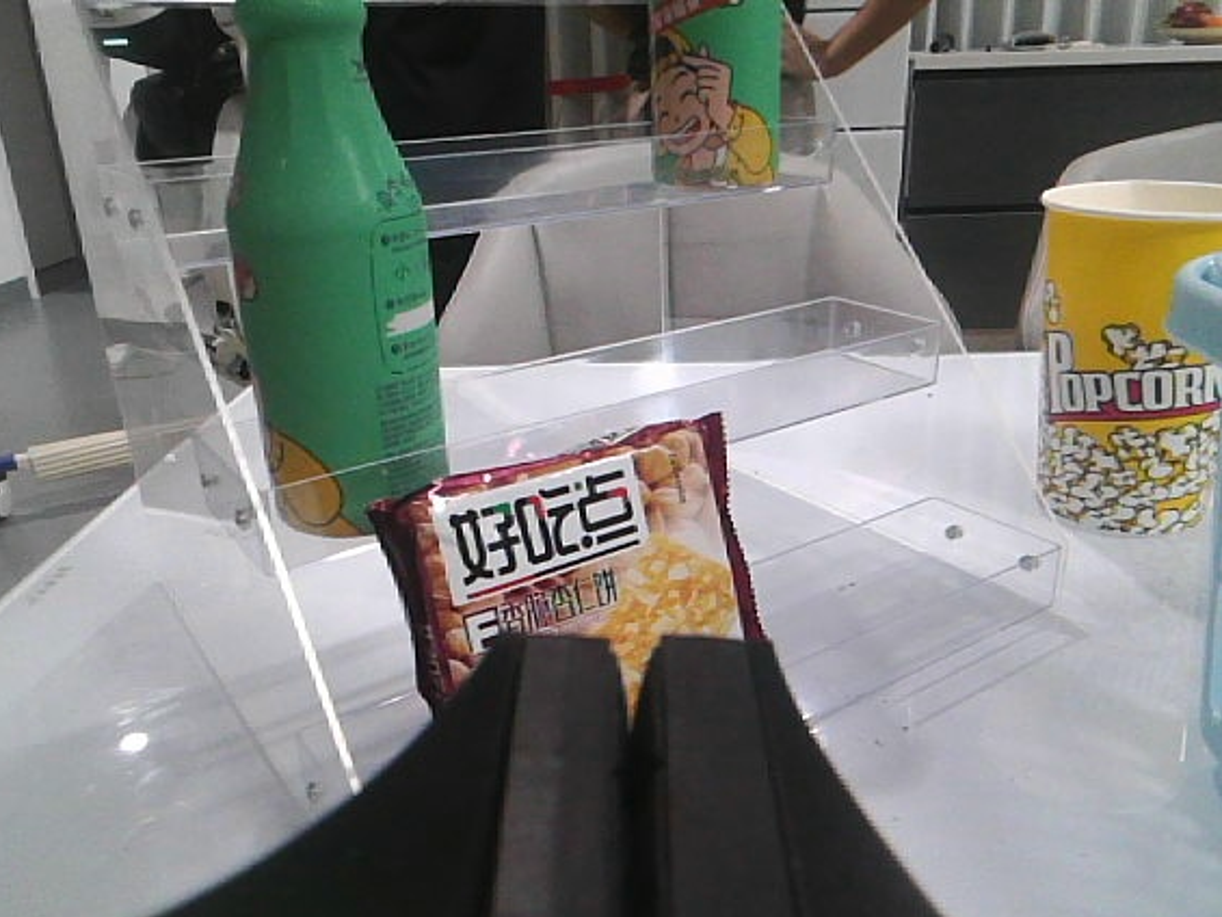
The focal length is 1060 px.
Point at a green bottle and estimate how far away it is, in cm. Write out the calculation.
Position in the image: (327, 226)
Opposite edges: (237, 274), (426, 254)
Apparent size = √((426 − 237)² + (274 − 254)²) = 190 px
True size ≈ 6.2 cm
Depth = focal length × true size / apparent size = 1060 × 6.2 / 190 = 34.6 cm
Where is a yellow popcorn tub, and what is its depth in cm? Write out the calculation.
Position in the image: (1132, 399)
Opposite edges: (1165, 531), (1171, 183)
Apparent size = √((1171 − 1165)² + (531 − 183)²) = 348 px
True size ≈ 19.3 cm
Depth = focal length × true size / apparent size = 1060 × 19.3 / 348 = 58.8 cm
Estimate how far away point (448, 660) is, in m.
0.350
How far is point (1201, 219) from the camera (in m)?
0.505
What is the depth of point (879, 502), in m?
0.645
